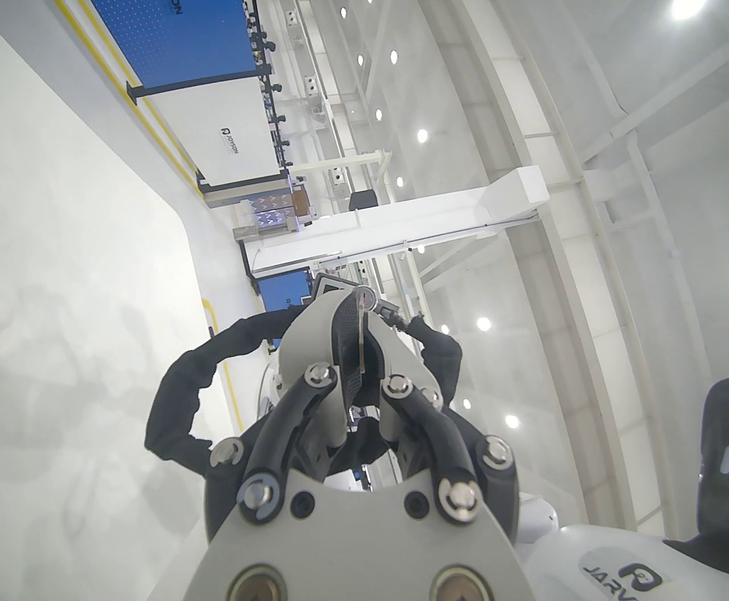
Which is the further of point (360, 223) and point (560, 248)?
point (360, 223)

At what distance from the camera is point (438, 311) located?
5.66 m

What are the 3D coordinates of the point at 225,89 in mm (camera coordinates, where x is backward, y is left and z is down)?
(-2179, 1145, -1888)

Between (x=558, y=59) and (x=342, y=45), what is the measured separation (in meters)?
4.83

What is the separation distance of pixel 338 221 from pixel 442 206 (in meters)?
1.66

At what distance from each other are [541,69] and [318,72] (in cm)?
446.7

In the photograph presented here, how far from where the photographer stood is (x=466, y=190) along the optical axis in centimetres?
418.6

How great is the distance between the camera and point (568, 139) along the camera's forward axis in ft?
11.42

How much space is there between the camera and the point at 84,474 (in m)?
0.23

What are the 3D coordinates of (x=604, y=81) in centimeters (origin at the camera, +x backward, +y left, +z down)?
(-296.2, -299.7, -284.1)

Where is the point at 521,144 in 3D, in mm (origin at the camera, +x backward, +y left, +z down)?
(-3612, -2220, -2325)

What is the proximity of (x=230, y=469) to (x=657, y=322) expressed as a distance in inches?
187.75

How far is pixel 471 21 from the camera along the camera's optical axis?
3.75 metres

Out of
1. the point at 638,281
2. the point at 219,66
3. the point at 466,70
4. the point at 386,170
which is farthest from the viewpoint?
the point at 386,170

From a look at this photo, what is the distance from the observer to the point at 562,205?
3478 mm

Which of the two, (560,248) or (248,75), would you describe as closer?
(248,75)

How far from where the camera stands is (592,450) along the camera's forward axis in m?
3.71

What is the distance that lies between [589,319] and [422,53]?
16.602 ft

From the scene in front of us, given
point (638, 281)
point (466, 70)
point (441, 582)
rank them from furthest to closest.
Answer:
1. point (466, 70)
2. point (638, 281)
3. point (441, 582)

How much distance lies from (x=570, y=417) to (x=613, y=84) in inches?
171.79

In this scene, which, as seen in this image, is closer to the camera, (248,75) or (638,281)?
(248,75)

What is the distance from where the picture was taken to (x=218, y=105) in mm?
2287

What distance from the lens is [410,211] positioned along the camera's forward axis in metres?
4.27
